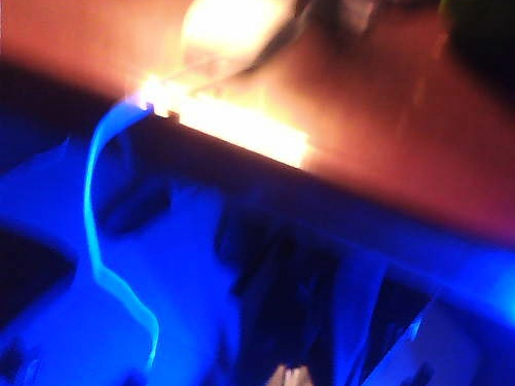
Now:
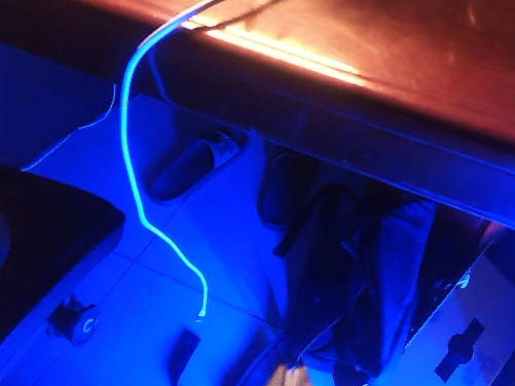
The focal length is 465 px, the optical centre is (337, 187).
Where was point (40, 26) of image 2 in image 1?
[13, 88]
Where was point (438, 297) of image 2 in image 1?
[391, 340]
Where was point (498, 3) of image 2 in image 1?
[440, 89]
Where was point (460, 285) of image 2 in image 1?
[411, 329]
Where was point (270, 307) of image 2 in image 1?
[223, 349]
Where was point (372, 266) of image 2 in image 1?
[327, 310]
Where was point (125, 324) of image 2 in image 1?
[69, 367]
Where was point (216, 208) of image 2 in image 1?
[171, 246]
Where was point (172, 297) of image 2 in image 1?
[120, 339]
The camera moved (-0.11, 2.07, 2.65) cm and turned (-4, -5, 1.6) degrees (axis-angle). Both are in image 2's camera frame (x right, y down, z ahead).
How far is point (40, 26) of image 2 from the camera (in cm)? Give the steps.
Match in image 1: (13, 88)
Lens distortion: small
Without the rotation = (13, 88) rotated by (4, 5, -1.6) degrees = (62, 68)
Shift in y = 68 - 26 = 42 px
Pixels from centre = 68 - 187 = -119 px
Depth = (focal length × move down - pixels from centre × move ahead) / shift = (465 × 2.07 - (-119) × 2.65) / 42 = (962.55 - (-315.35)) / 42 = 1277.9 / 42 = 30.4 cm
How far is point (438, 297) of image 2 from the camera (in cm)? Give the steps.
Match in image 1: (391, 340)
Lens distortion: small
Without the rotation = (391, 340) rotated by (4, 5, -1.6) degrees = (435, 305)
Shift in y = 305 - 297 = 8 px, too small to triangulate
Estimated depth ≈ 75.1 cm
